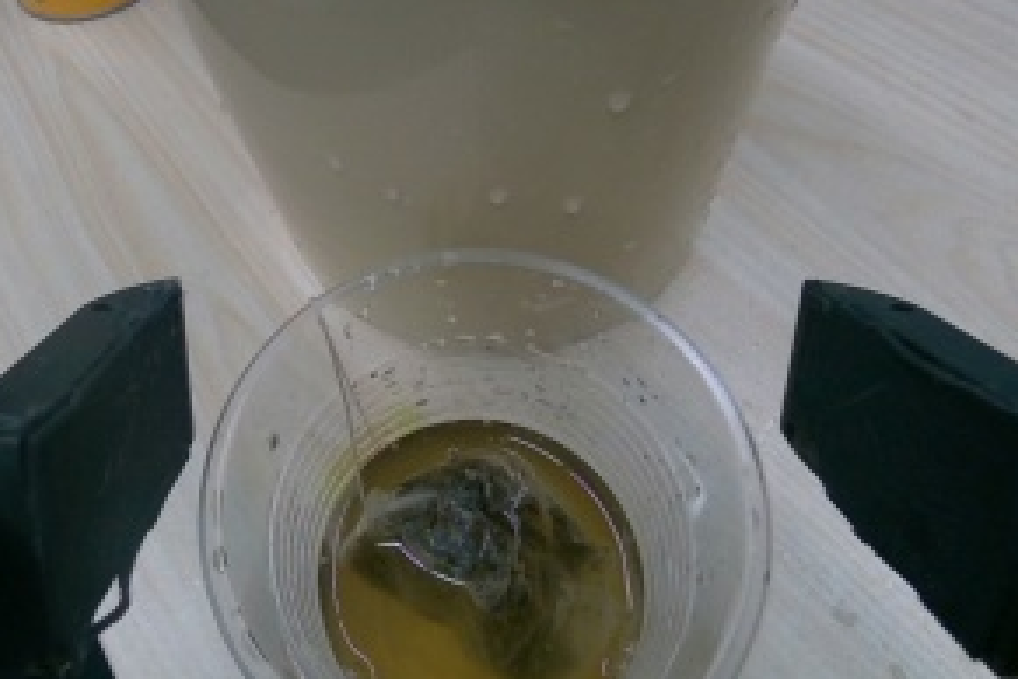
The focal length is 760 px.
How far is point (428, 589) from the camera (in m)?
0.14
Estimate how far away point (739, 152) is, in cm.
24.9
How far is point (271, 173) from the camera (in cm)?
19.1
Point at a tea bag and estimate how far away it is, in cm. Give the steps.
Pixel: (463, 540)
Edge pixels: (400, 487), (568, 607)
Apparent size = sqrt((568 - 400)^2 + (607 - 487)^2) = 206 px
Actual size ≈ 3.7 cm
Distance from the camera = focal length * actual size / apparent size = 760 * 3.7 / 206 = 13.7 cm
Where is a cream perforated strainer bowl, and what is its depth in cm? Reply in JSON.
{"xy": [488, 12], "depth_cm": 11.4}
